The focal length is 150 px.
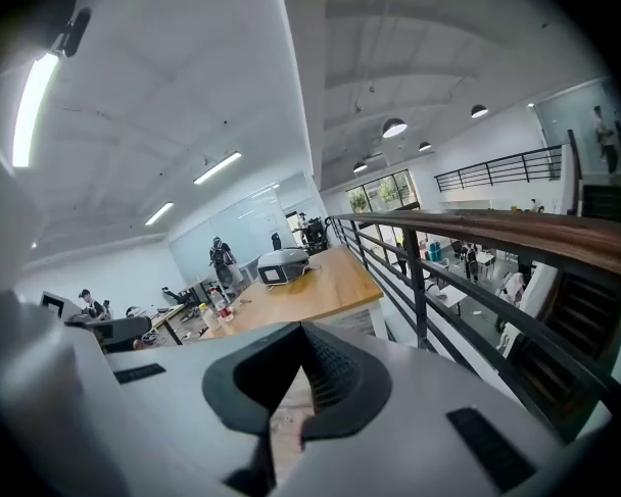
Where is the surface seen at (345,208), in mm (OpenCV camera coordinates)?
(1461, -1641, 6205)

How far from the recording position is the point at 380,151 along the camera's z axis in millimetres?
5028

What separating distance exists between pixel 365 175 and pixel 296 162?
359.4 cm

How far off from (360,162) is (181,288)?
25.480 feet

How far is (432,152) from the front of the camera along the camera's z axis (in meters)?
5.359

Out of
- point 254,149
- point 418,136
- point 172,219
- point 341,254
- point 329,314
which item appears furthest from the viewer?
point 418,136

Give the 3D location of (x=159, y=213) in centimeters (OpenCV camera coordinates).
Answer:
(-395.1, -90.9, 299.3)

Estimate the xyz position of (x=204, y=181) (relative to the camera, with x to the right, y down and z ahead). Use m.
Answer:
(-3.141, -2.019, 3.820)

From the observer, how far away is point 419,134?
180.83 inches

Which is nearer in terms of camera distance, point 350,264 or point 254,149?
point 350,264

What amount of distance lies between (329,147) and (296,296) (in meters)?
5.493

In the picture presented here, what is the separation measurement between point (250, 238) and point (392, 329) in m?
3.894

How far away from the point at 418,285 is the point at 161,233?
6750mm

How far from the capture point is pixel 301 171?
3679 mm

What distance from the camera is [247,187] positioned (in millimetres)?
3833

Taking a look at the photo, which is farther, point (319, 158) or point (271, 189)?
point (271, 189)

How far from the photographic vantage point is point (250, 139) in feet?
10.550

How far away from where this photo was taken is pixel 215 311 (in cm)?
328.2

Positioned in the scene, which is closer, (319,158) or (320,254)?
(320,254)

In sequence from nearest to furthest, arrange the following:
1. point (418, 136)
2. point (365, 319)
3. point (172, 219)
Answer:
point (365, 319), point (172, 219), point (418, 136)

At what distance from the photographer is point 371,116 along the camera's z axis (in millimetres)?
3482

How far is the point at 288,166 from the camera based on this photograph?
365.4 cm

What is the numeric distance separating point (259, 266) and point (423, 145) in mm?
7409
